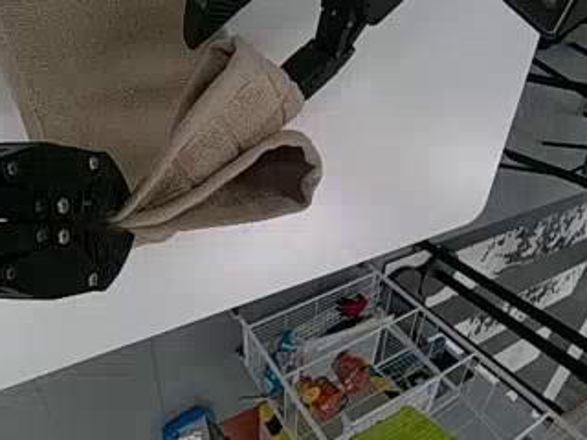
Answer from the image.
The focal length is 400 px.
The estimated depth of the spot at (520, 235) from the camera is 2.81 meters.
The estimated depth of the spot at (571, 233) from the camera is 3.29 meters.
The estimated depth of the spot at (510, 285) from the camera is 3.12 meters.
The estimated depth of the spot at (332, 402) from the camera is 1.47 meters.
The estimated depth of the spot at (32, 398) from the camera is 1.34 meters.
The estimated depth of the spot at (492, 340) from the camera is 3.50 meters.
Seen from the camera, the spot at (158, 362) lies at a depth of 1.57 meters.
Between the spot at (332, 402) and the spot at (158, 362), the distance is 0.70 meters.
